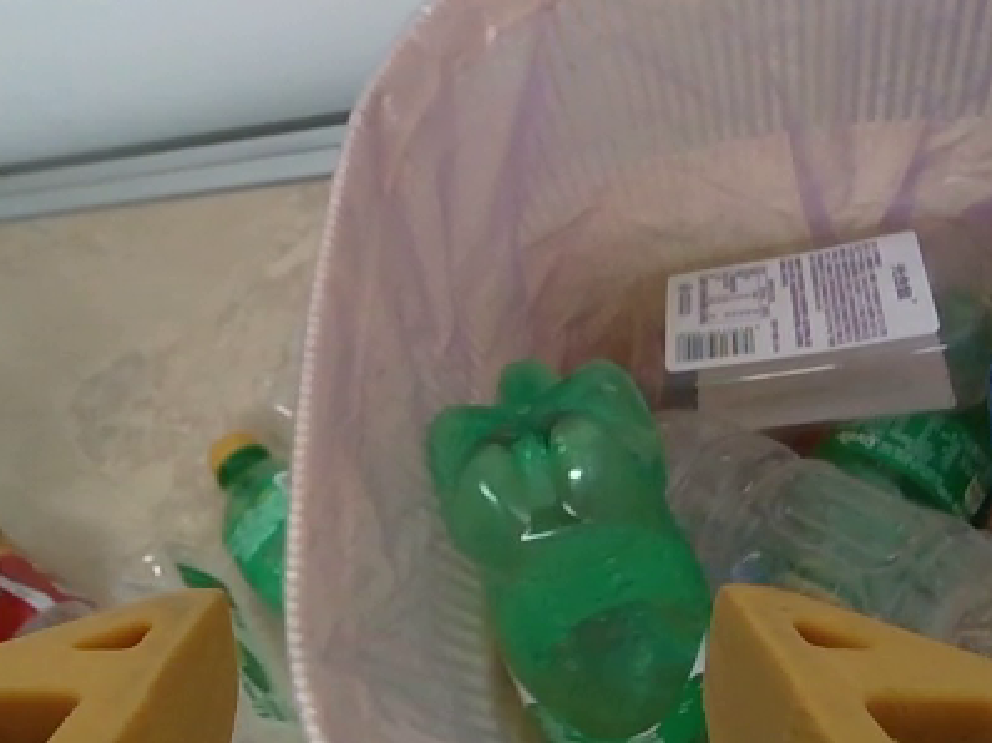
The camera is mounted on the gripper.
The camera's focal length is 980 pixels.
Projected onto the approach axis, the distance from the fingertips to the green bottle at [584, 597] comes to 0.120 meters.
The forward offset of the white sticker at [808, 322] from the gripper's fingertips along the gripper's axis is 0.235 meters.
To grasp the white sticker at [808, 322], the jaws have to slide right.
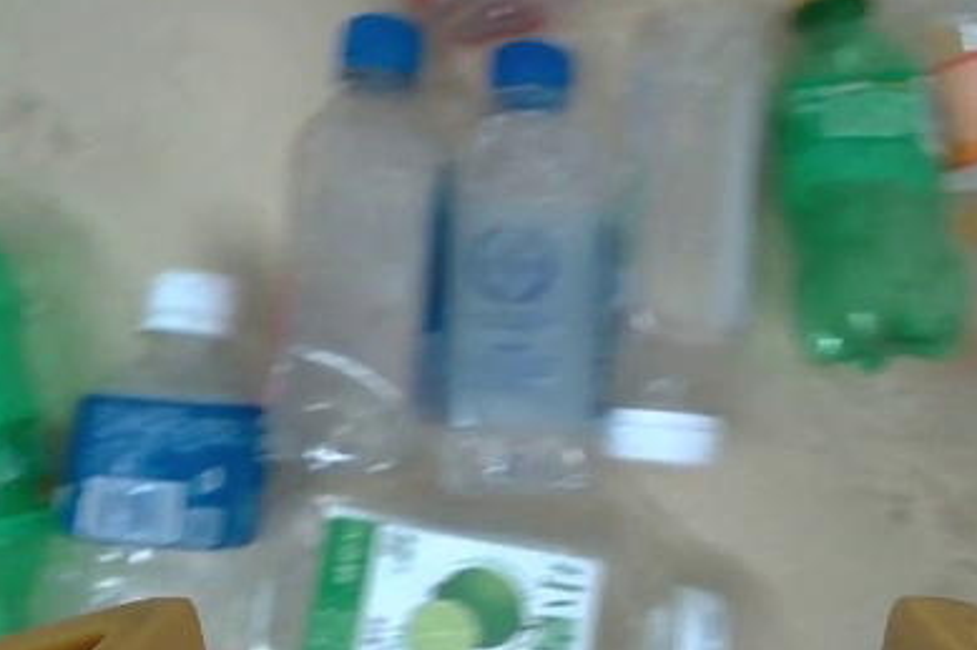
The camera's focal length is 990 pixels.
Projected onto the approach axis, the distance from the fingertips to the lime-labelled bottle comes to 0.175 meters.
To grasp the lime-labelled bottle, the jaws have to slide left.
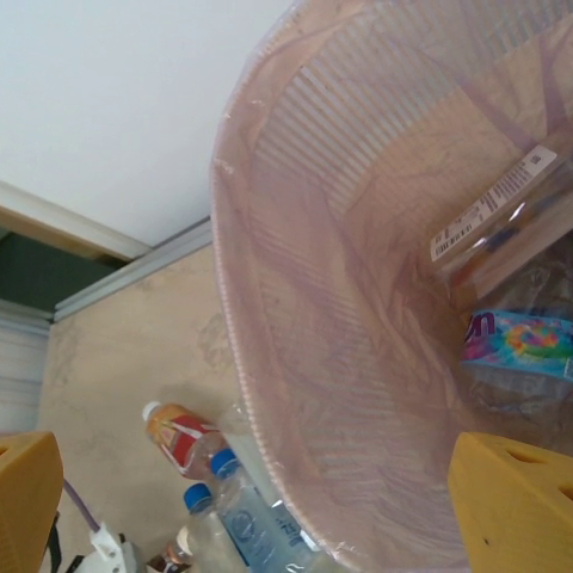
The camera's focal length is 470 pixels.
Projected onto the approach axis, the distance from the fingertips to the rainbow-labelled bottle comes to 0.168 meters.
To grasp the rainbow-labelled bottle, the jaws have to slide right.
